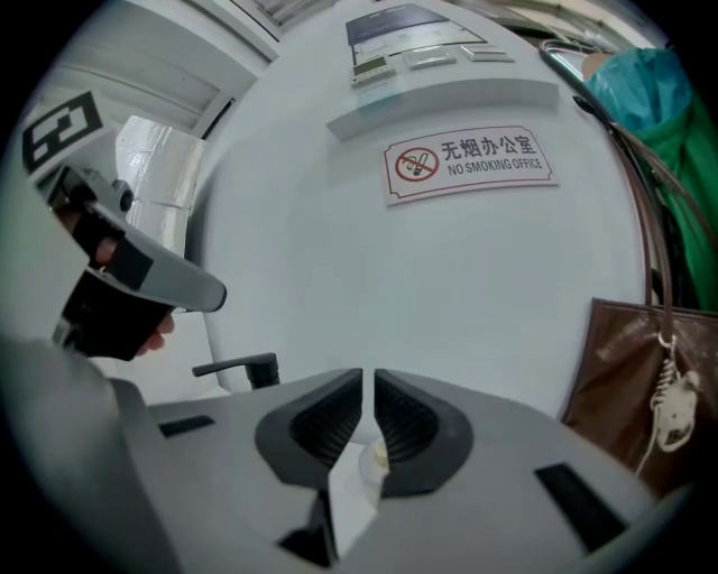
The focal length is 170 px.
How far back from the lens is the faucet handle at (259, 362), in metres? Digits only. 0.177
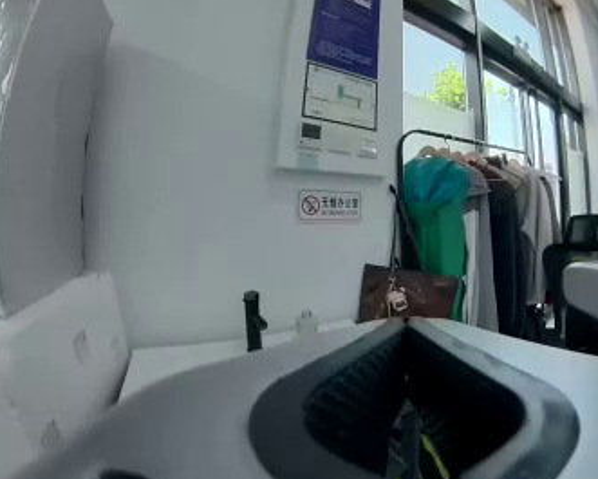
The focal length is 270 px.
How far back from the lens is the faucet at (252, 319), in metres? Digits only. 0.815
